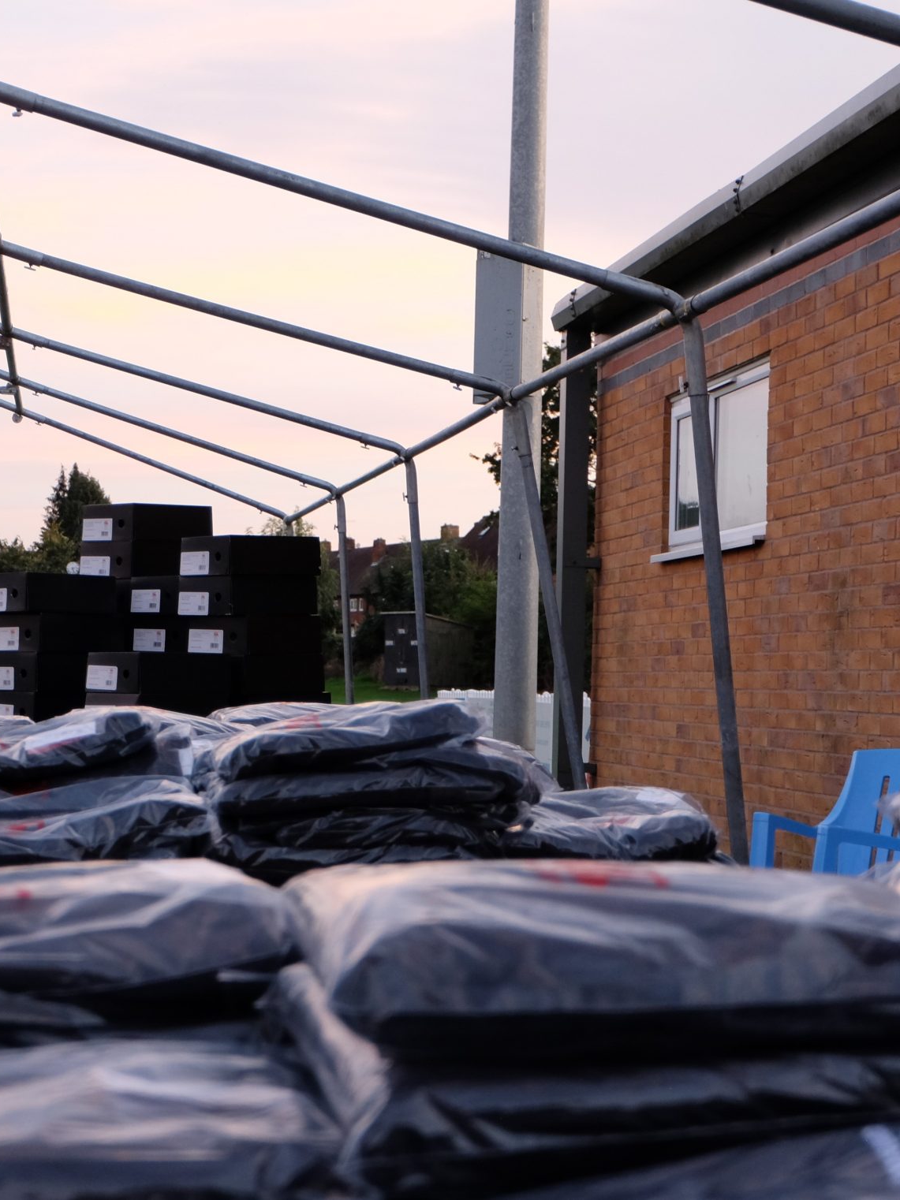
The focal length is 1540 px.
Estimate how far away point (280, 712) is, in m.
2.94
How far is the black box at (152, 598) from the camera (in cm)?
646.9
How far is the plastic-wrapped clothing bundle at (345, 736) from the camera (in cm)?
223.2
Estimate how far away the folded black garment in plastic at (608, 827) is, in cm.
236.9
